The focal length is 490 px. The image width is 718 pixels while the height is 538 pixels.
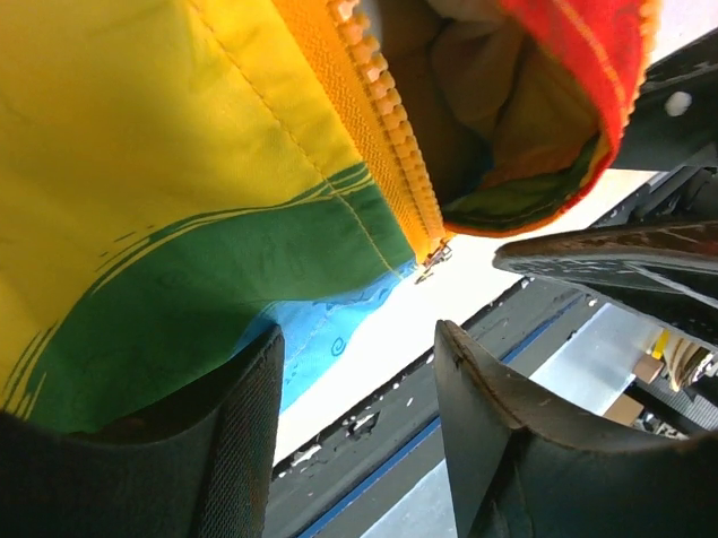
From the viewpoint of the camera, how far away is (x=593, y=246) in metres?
0.130

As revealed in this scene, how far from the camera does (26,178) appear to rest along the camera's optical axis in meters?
0.077

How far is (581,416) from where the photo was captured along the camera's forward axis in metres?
0.081

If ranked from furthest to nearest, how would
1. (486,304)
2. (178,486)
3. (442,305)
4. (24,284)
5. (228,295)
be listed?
(486,304) → (442,305) → (228,295) → (24,284) → (178,486)

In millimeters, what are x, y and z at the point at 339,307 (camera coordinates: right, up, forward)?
(-6, -13, 160)

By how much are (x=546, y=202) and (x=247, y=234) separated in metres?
0.068

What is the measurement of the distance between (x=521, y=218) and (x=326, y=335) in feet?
0.253

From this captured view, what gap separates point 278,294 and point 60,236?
0.174 ft

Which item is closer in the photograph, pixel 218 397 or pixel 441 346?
pixel 218 397

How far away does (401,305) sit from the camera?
19.5 centimetres

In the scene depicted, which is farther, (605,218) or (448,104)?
(605,218)

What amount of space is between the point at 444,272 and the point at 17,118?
0.162m

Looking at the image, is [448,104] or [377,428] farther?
[377,428]

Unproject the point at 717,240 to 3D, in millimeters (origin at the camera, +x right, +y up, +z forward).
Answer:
(82, 7, 110)

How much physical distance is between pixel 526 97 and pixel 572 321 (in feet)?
0.970

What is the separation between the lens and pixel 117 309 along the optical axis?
3.96 inches

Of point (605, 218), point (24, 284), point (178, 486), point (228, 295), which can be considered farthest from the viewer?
point (605, 218)

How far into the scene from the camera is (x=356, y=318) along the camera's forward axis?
172mm

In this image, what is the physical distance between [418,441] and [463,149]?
190mm

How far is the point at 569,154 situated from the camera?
0.108 meters

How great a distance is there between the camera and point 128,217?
90 millimetres

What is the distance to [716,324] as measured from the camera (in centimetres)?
14.9

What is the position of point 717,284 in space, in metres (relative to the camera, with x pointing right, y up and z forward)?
(0.098, -0.004, 0.131)
